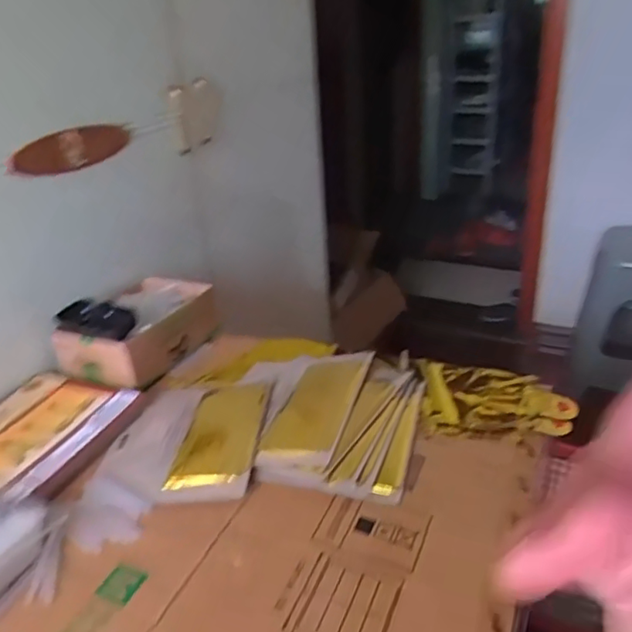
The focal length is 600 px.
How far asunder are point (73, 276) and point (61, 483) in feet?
2.956

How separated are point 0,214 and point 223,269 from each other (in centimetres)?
55.6

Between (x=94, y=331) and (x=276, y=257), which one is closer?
(x=94, y=331)

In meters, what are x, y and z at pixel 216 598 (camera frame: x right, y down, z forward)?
(-0.079, 0.224, 0.475)

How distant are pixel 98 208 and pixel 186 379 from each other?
608 millimetres

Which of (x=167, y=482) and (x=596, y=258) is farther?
(x=596, y=258)

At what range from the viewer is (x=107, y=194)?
1.205 meters

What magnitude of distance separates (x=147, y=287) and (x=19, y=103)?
0.575 metres

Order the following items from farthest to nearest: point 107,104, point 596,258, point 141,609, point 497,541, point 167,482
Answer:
point 596,258 → point 107,104 → point 167,482 → point 497,541 → point 141,609

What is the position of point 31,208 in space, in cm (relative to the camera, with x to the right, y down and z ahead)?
(-58.5, -22.0, 123.2)

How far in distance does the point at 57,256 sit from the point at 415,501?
1064mm

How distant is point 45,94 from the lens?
45.58 inches

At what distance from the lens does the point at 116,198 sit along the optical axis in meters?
1.215

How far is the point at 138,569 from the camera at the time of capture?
50.1cm

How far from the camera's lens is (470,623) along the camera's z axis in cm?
45.5

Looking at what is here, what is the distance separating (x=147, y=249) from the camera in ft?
4.463

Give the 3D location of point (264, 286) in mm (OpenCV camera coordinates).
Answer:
(-148, -86, 1730)

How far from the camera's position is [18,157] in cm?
70.0

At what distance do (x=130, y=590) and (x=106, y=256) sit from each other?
38.86 inches

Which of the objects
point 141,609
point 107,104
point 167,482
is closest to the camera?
point 141,609

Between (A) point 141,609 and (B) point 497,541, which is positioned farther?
(B) point 497,541

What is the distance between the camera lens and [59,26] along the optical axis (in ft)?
3.363

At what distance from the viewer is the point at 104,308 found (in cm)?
76.1
